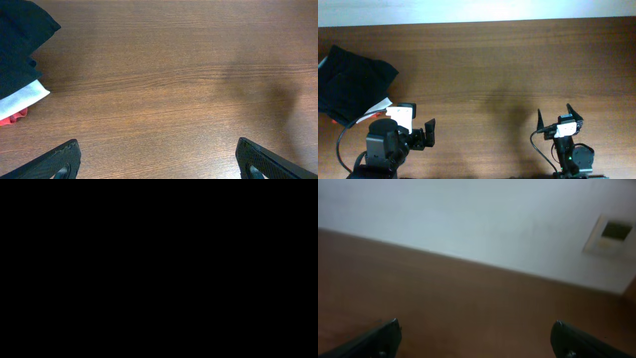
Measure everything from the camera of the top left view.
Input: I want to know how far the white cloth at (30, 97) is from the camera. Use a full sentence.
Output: The estimated depth of the white cloth at (30, 97) from the camera is 30.7cm.
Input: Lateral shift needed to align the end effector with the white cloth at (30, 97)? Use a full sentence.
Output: The side offset from the fingertips to the white cloth at (30, 97) works out to 24.9cm to the left.
